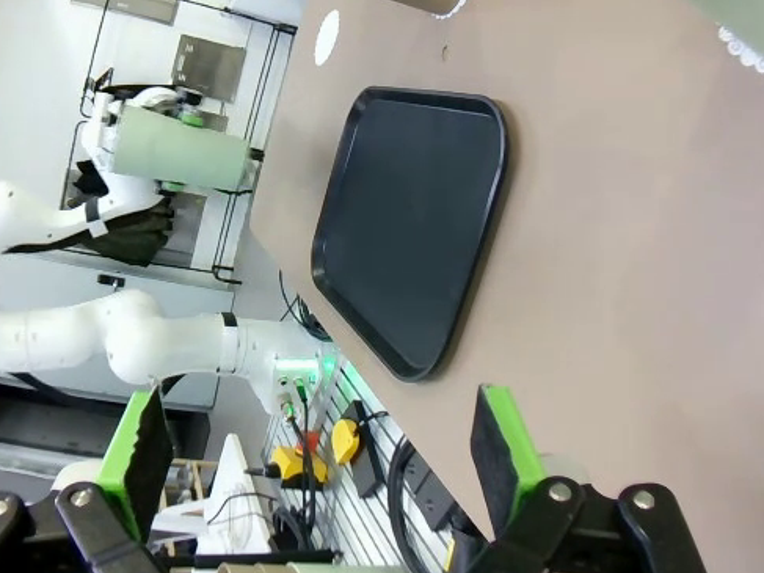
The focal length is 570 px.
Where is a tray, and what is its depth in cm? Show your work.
Position in the image: (408, 214)
Opposite edges: (372, 349), (441, 92)
Size in pixels = √((441 - 372)² + (349 - 92)²) = 266 px
Physical size ≈ 26.5 cm
Distance from the camera = focal length · physical size / size in pixels = 570 · 26.5 / 266 = 56.8 cm
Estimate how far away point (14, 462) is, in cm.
325.9
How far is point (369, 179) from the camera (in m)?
0.667
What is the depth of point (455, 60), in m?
0.534
